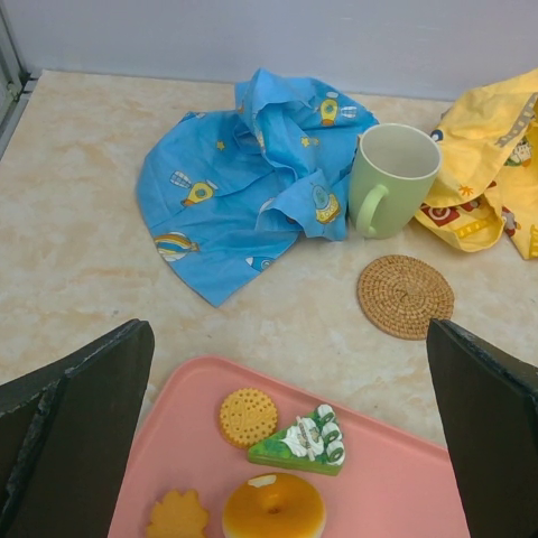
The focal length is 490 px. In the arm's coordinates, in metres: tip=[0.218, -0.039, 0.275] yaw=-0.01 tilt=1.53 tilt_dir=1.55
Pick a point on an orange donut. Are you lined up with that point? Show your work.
Orange donut: at (275, 509)
Going straight down, the gripper lands at: (254, 499)
Error right in the picture ≈ 0.014 m
Error up in the picture ≈ -0.005 m
Picture right, in the arm's axes = (cos(yaw), sin(yaw)) = (cos(-0.01), sin(-0.01)) = (1.000, -0.010)
Picture up, in the arm's axes = (-sin(yaw), cos(yaw)) = (0.010, 1.000)
Move = error right × picture right + error up × picture up = 0.014 × (1.000, -0.010) + (-0.005) × (0.010, 1.000) = (0.014, -0.005) m
Target = tip + move = (0.218, -0.039) + (0.014, -0.005) = (0.232, -0.044) m
Distance to move = √(0.014² + (-0.005)²) = 0.015 m
Lined up (within 0.02 m)? 0.015 < 0.02, so yes
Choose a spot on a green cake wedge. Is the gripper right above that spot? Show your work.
Green cake wedge: at (305, 447)
Going straight down, the gripper lands at: (254, 499)
Error right in the picture ≈ 0.036 m
Error up in the picture ≈ 0.036 m
Picture right, in the arm's axes = (cos(yaw), sin(yaw)) = (cos(-0.01), sin(-0.01)) = (1.000, -0.010)
Picture up, in the arm's axes = (-sin(yaw), cos(yaw)) = (0.010, 1.000)
Move = error right × picture right + error up × picture up = 0.036 × (1.000, -0.010) + 0.036 × (0.010, 1.000) = (0.036, 0.036) m
Target = tip + move = (0.218, -0.039) + (0.036, 0.036) = (0.254, -0.003) m
Distance to move = √(0.036² + 0.036²) = 0.051 m
Lined up (within 0.02 m)? 0.051 ≥ 0.02, so no
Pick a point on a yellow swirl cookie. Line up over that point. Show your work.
Yellow swirl cookie: at (249, 409)
Going straight down, the gripper lands at: (254, 499)
Error right in the picture ≈ -0.006 m
Error up in the picture ≈ 0.074 m
Picture right, in the arm's axes = (cos(yaw), sin(yaw)) = (cos(-0.01), sin(-0.01)) = (1.000, -0.010)
Picture up, in the arm's axes = (-sin(yaw), cos(yaw)) = (0.010, 1.000)
Move = error right × picture right + error up × picture up = -0.006 × (1.000, -0.010) + 0.074 × (0.010, 1.000) = (-0.005, 0.074) m
Target = tip + move = (0.218, -0.039) + (-0.005, 0.074) = (0.213, 0.035) m
Distance to move = √((-0.005)² + 0.074²) = 0.074 m
Lined up before moving (within 0.02 m)? 0.074 ≥ 0.02, so no
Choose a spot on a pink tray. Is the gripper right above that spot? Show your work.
Pink tray: at (390, 498)
Going straight down, the gripper lands at: (254, 499)
Error right in the picture ≈ 0.107 m
Error up in the picture ≈ 0.011 m
Picture right, in the arm's axes = (cos(yaw), sin(yaw)) = (cos(-0.01), sin(-0.01)) = (1.000, -0.010)
Picture up, in the arm's axes = (-sin(yaw), cos(yaw)) = (0.010, 1.000)
Move = error right × picture right + error up × picture up = 0.107 × (1.000, -0.010) + 0.011 × (0.010, 1.000) = (0.107, 0.010) m
Target = tip + move = (0.218, -0.039) + (0.107, 0.010) = (0.325, -0.029) m
Distance to move = √(0.107² + 0.010²) = 0.107 m
Lined up (within 0.02 m)? 0.107 ≥ 0.02, so no
